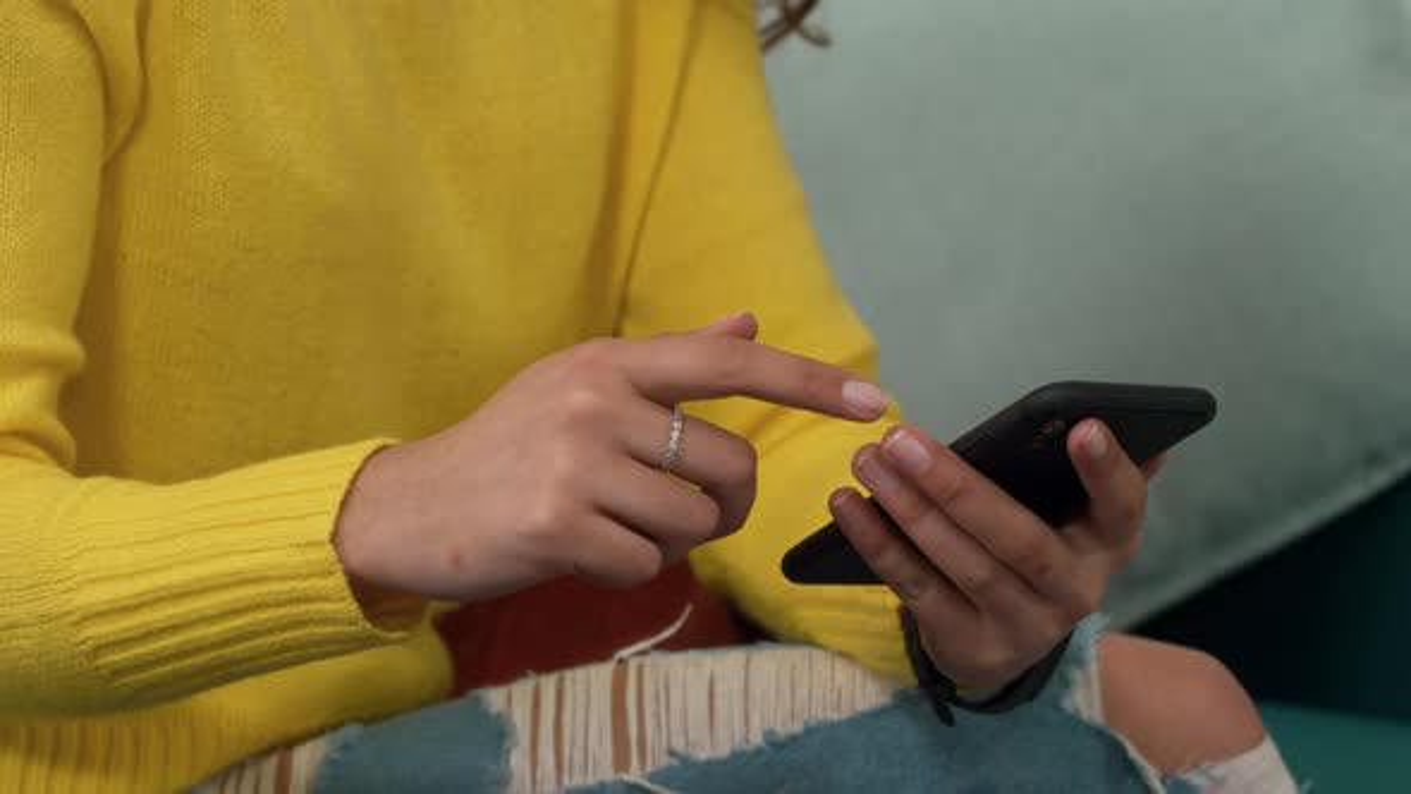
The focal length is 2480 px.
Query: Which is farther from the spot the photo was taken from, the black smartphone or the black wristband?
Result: the black wristband
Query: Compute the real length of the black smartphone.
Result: 5.5 inches
